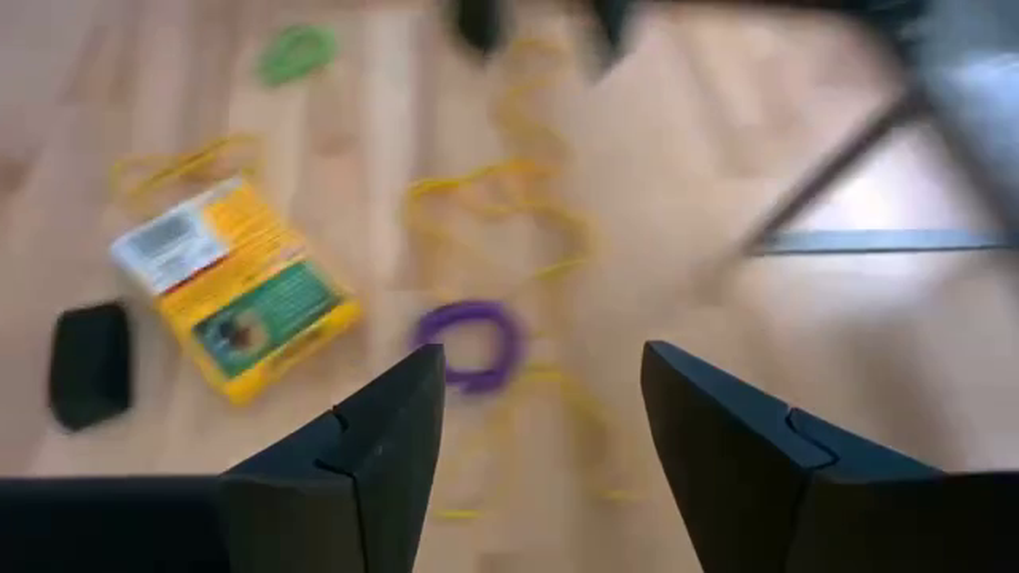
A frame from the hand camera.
Q1. Width across the yellow-orange crayon box at (236, 287), please. Roughly is fine. Write numbers in words.
A1. Seven centimetres.

Q2. Can you estimate how long the small black block at (88, 365) is? Roughly is fine. Write numbers in words.
A2. Five centimetres.

Q3. Give an estimate of the distance between the yellow-orange crayon box at (236, 287) and the small black block at (88, 365). Roughly is fine. Write numbers in words.
A3. Six centimetres.

